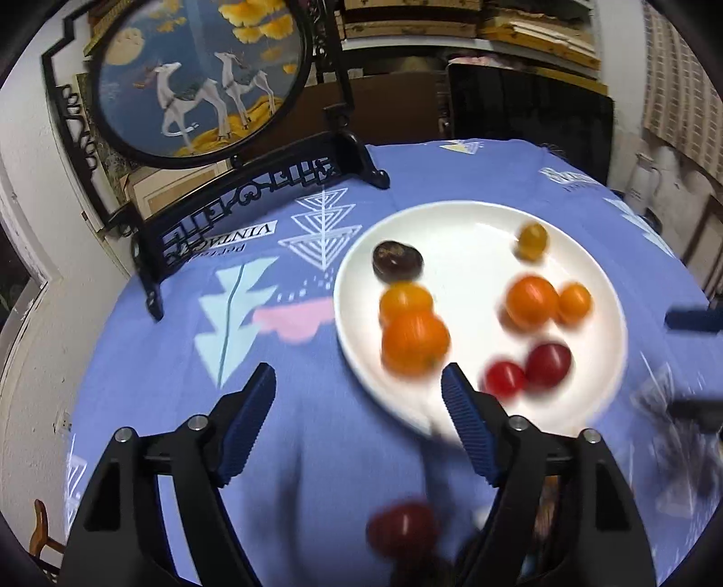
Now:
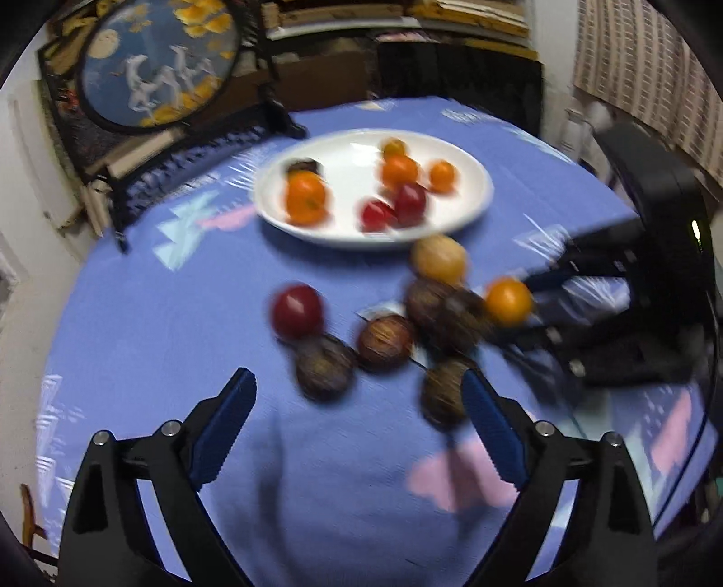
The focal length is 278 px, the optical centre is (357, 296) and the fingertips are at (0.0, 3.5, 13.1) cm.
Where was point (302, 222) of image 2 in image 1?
[410, 375]
